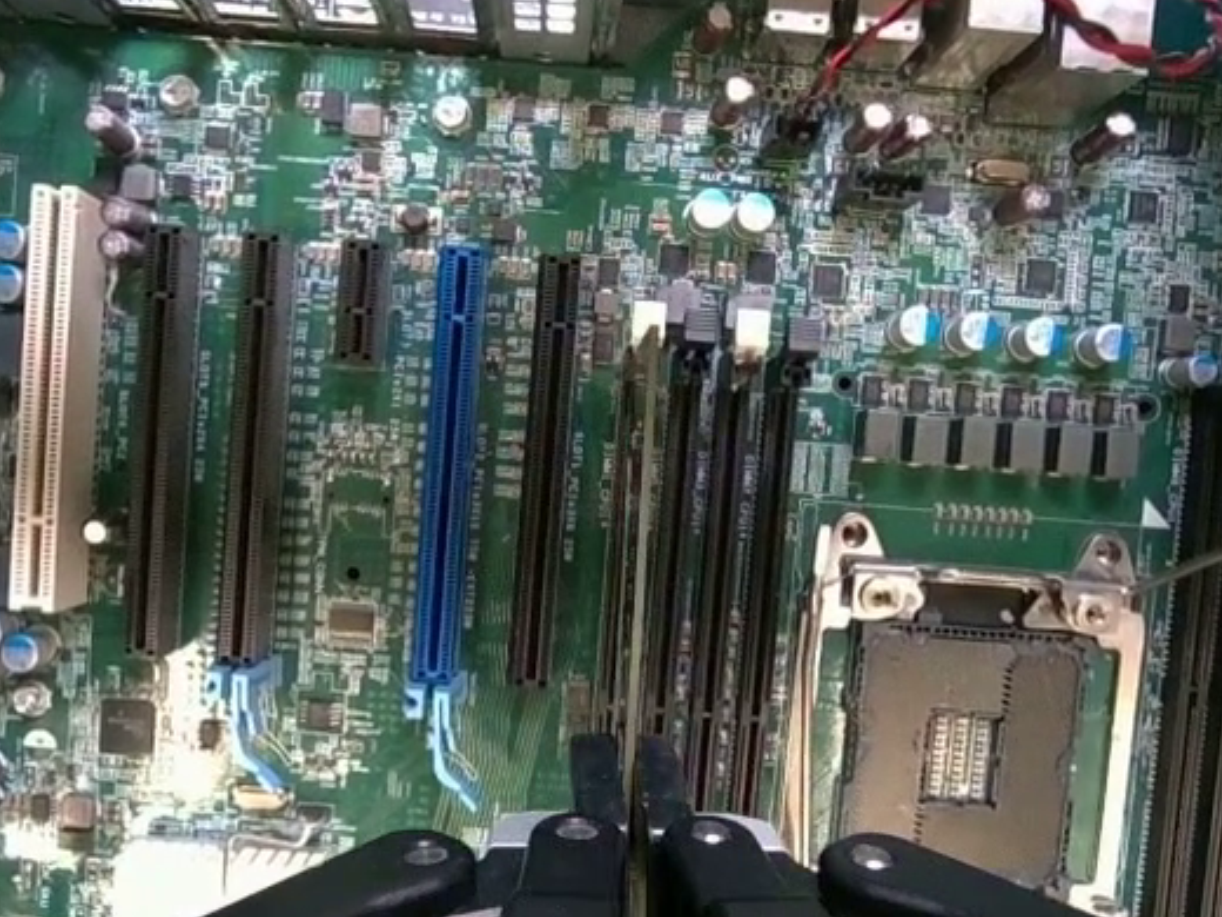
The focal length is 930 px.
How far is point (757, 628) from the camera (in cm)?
19.9
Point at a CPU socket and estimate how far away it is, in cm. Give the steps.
Location: (967, 739)
Edges: (795, 702), (1135, 727)
Size in the image = √((1135 − 795)² + (727 − 702)²) = 341 px
Physical size ≈ 7.6 cm
Depth = focal length × physical size / size in the image = 930 × 7.6 / 341 = 20.7 cm
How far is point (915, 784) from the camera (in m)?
0.202
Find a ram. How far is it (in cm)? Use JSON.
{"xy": [638, 516], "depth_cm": 19.5}
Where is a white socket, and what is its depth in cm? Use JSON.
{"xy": [52, 398], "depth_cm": 18.3}
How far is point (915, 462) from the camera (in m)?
0.195
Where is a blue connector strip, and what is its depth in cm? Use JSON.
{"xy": [452, 469], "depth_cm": 19.0}
